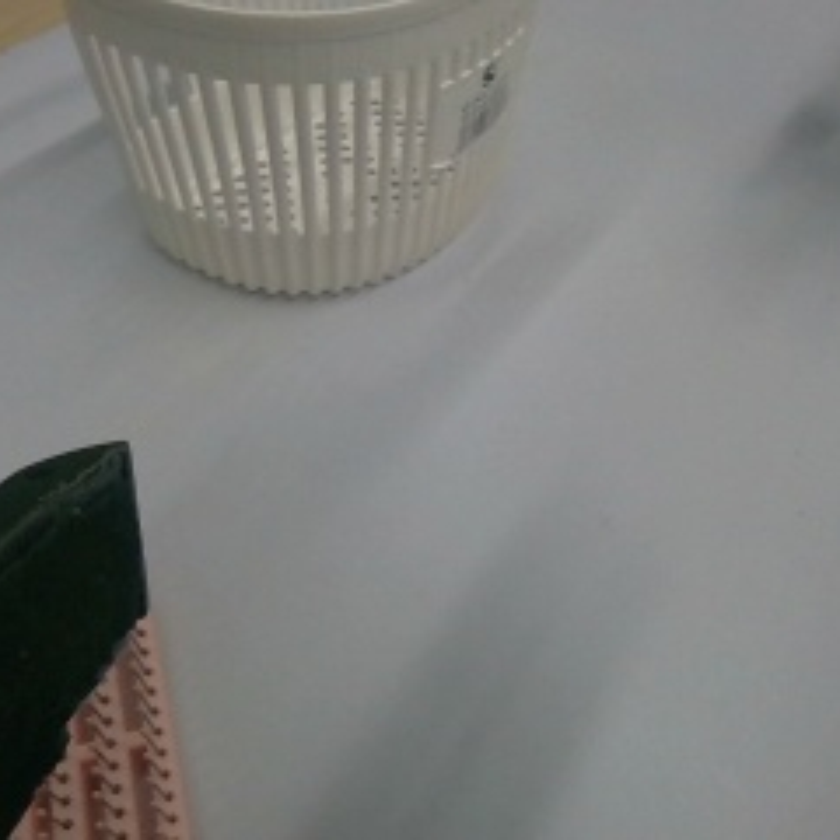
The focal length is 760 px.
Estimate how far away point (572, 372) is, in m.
0.254
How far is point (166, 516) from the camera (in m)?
0.210
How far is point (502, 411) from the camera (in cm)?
24.1
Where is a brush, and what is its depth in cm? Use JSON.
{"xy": [113, 768], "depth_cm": 16.3}
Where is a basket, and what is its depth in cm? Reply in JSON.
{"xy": [299, 159], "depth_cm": 21.4}
